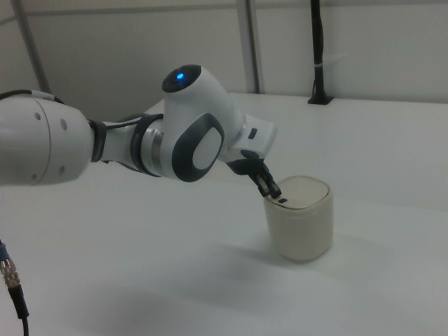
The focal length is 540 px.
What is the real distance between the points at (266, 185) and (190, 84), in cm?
26.4
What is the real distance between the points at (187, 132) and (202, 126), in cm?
2.6
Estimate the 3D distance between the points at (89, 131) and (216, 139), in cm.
22.3
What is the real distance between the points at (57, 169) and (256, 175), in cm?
41.8
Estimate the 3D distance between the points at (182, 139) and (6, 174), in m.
0.276
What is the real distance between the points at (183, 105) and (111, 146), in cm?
13.6
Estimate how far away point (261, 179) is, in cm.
99.4
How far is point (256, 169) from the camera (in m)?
0.976
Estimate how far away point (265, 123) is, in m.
0.908
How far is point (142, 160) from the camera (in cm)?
86.0
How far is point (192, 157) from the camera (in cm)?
81.8
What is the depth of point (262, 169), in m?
1.008
